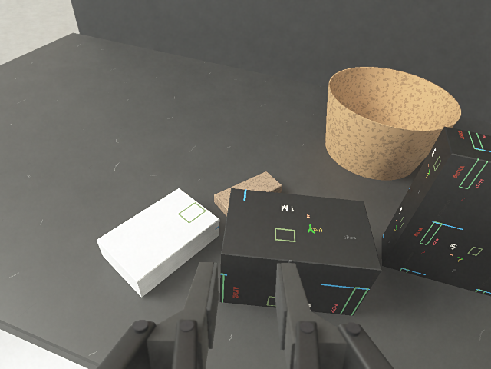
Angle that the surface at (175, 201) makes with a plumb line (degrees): 90
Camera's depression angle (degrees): 43
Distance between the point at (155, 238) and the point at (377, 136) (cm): 30.9
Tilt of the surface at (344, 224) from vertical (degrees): 90
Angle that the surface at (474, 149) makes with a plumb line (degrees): 90
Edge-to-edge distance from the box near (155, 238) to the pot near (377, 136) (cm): 22.4
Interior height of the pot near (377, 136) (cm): 10.0
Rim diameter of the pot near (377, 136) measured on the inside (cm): 18.4
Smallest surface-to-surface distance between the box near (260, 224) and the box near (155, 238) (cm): 1.2
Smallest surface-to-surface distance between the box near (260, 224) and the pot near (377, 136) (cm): 13.3
